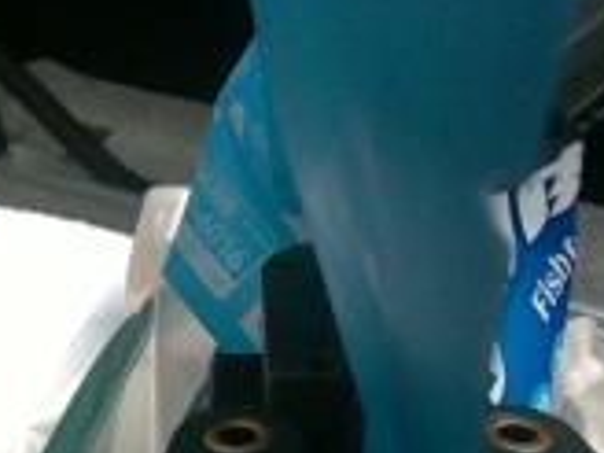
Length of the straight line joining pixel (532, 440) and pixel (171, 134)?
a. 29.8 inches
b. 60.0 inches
b
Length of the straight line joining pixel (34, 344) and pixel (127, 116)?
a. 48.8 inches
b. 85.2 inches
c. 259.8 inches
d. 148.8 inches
a
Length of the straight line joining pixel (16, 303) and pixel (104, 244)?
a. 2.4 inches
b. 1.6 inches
a
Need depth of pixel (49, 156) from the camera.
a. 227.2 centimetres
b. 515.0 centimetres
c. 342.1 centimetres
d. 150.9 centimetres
d
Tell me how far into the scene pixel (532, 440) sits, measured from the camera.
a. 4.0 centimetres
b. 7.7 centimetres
b
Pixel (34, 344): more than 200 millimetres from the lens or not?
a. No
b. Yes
b
